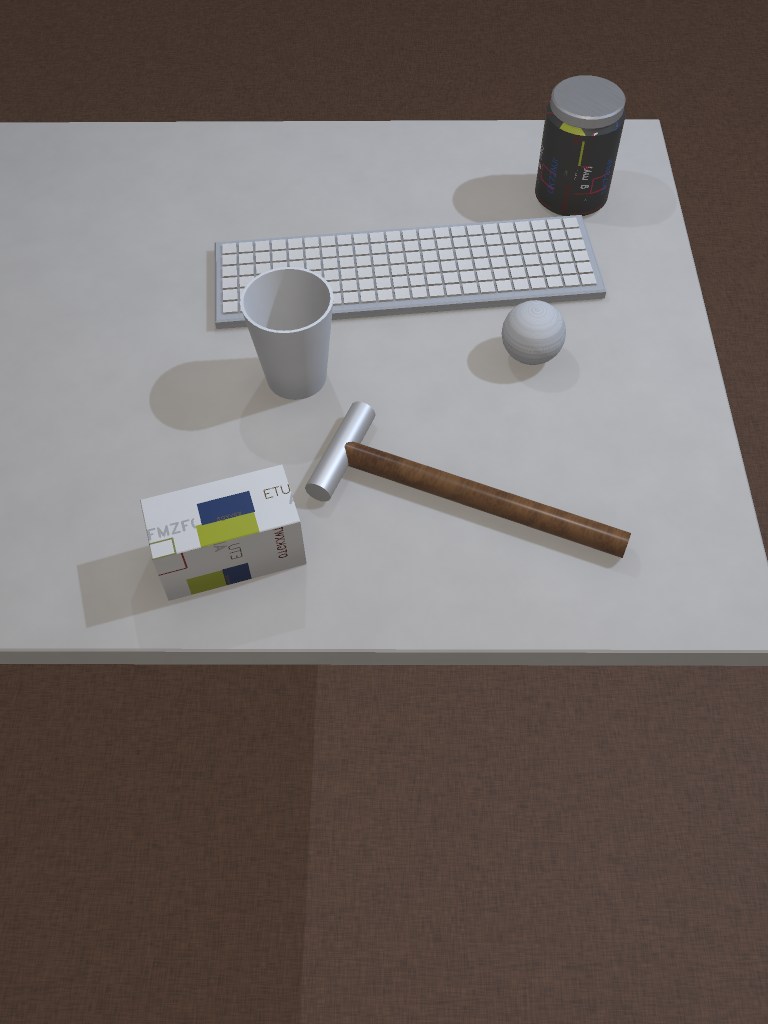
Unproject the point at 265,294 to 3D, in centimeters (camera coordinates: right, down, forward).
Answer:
(-11.9, -21.8, 98.3)

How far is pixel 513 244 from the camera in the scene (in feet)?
3.711

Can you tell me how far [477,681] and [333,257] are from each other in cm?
87.4

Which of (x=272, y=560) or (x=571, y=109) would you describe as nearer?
(x=272, y=560)

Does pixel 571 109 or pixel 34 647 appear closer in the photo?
pixel 34 647

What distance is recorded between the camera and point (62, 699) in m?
1.716

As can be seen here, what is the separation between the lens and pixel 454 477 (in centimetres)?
93.4

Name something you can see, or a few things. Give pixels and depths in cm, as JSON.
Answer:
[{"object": "jar", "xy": [580, 145], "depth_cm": 109.0}, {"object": "ball", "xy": [533, 332], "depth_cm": 99.4}]

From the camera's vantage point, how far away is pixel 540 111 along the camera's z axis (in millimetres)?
2650

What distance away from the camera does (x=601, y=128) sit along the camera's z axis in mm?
1078

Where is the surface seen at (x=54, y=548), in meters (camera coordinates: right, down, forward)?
(-0.311, 0.034, 0.924)

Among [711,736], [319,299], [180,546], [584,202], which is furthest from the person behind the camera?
[711,736]

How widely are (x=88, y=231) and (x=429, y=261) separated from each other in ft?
1.354

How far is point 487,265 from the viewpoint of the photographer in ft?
3.636

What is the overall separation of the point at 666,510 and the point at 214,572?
16.98 inches

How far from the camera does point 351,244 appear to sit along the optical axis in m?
1.132

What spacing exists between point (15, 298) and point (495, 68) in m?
2.070

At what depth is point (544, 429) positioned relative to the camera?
3.272ft
